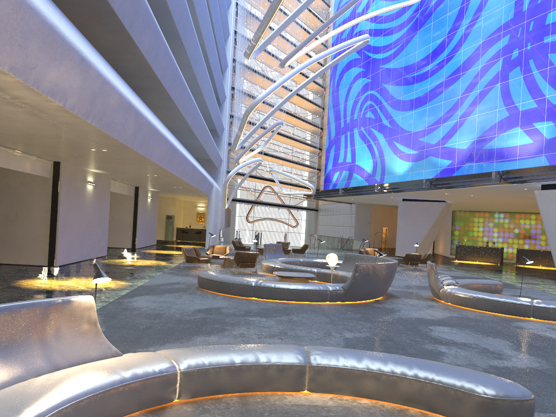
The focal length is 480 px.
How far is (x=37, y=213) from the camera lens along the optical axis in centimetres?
1567

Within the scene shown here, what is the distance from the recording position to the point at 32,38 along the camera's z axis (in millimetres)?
5989

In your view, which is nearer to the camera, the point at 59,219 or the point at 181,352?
the point at 181,352

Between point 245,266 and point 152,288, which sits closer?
point 152,288

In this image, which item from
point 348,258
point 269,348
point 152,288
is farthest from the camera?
point 348,258

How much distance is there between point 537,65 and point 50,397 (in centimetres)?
2411

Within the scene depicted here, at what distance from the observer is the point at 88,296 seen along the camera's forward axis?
4.69 meters

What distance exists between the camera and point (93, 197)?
18.9m

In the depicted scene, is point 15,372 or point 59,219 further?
point 59,219

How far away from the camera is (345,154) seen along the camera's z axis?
38619mm

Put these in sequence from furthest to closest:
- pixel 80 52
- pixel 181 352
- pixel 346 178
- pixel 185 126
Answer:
1. pixel 346 178
2. pixel 185 126
3. pixel 80 52
4. pixel 181 352

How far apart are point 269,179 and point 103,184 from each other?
103ft

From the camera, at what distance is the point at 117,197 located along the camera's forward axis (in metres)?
26.4

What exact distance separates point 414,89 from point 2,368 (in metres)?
30.3

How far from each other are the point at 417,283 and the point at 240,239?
24.3 metres

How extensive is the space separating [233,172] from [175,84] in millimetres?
16545

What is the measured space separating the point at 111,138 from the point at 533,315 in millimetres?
9994

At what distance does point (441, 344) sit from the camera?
7771mm

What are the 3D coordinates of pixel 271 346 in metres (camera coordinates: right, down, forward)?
(-0.07, 1.36, 5.39)

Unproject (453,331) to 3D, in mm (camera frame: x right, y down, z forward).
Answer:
(3239, 1964, 8873)

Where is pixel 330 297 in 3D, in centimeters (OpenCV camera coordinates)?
(123, 169, 1117)

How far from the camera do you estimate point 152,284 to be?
1277 cm

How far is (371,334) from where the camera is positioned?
824 centimetres
